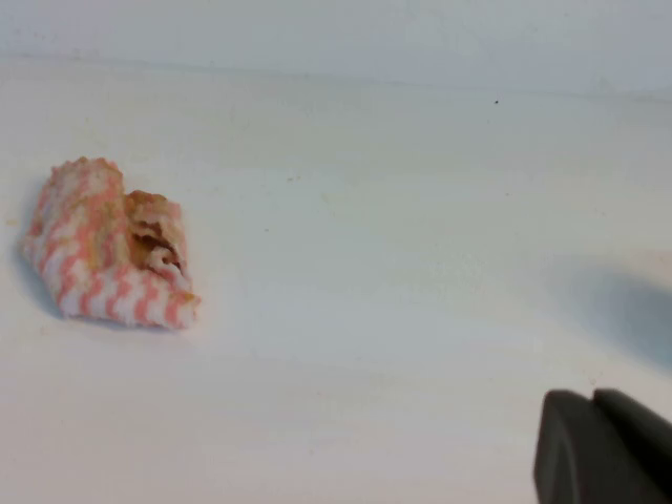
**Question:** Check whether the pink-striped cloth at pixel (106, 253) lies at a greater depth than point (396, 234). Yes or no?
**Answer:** no

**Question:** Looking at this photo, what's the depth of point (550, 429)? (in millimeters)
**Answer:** roughly 109mm

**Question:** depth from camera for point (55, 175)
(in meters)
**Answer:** roughly 0.382m

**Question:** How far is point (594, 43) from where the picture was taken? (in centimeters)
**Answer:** roughly 55.7cm

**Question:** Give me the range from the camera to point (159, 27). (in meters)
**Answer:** roughly 0.535m

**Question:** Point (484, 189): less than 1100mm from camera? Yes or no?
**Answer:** yes

